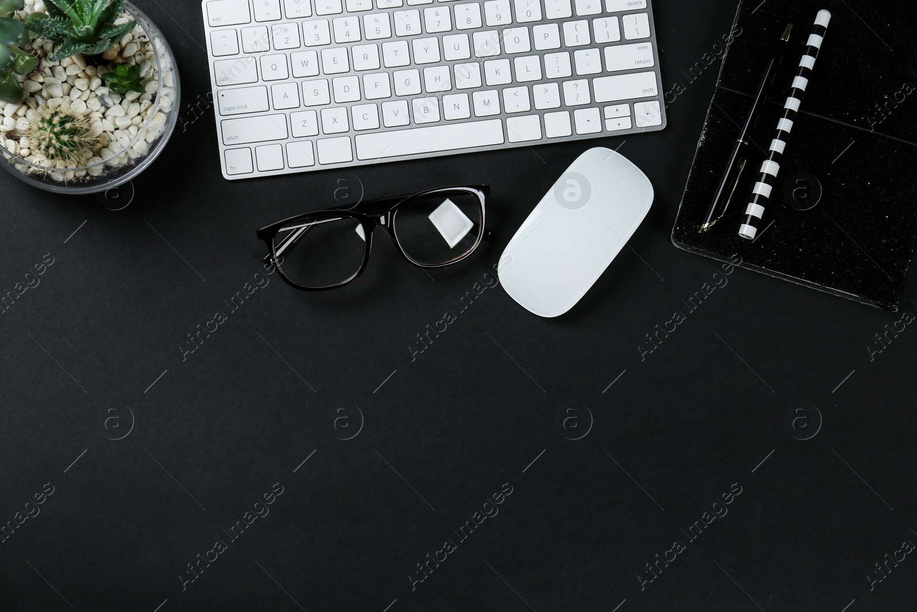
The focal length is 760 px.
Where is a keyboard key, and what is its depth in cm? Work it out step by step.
Position in the image: (430, 139)
Edge pixels: (357, 148), (502, 130)
Size in pixels = √((502 − 357)² + (148 − 130)²) = 146 px
True size ≈ 9.2 cm
Depth = focal length × true size / size in pixels = 760 × 9.2 / 146 = 47.9 cm
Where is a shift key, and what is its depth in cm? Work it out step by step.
Position in the image: (626, 86)
Edge pixels: (595, 89), (657, 84)
Size in pixels = √((657 − 595)² + (89 − 84)²) = 62 px
True size ≈ 3.9 cm
Depth = focal length × true size / size in pixels = 760 × 3.9 / 62 = 47.8 cm
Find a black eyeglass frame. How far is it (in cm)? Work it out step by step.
Position in the image: (371, 222)
Edge pixels: (269, 249), (485, 207)
Size in pixels = √((485 − 269)² + (249 − 207)²) = 220 px
True size ≈ 14.1 cm
Depth = focal length × true size / size in pixels = 760 × 14.1 / 220 = 48.7 cm
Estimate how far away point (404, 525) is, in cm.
49.1
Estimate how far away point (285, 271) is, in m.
0.495
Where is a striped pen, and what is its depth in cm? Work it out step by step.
Position in the image: (783, 130)
Edge pixels: (745, 237), (825, 11)
Size in pixels = √((825 − 745)² + (237 − 11)²) = 240 px
True size ≈ 15.0 cm
Depth = focal length × true size / size in pixels = 760 × 15.0 / 240 = 47.5 cm
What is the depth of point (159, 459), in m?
0.492
